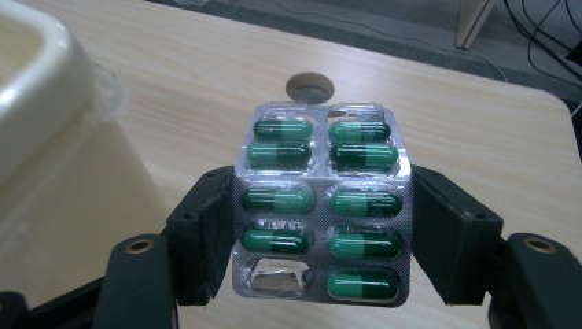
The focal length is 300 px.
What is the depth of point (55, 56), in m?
0.099
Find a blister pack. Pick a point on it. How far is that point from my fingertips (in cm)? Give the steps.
Where the fingertips would meet: pixel (313, 187), depth ≈ 11.2 cm
Blister pack: pixel (321, 187), depth ≈ 8.8 cm
Forward = object depth − fingertip depth = 8.8 − 11.2 = -2.4 cm
Right of the fingertips ≈ 0.0 cm
Down from the fingertips ≈ -0.2 cm
Straight-line distance = √(forward² + right² + down²) = √((-2.4)² + 0.0² + (-0.2)²) = 2.4 cm
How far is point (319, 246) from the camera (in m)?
0.089
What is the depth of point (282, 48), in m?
0.342
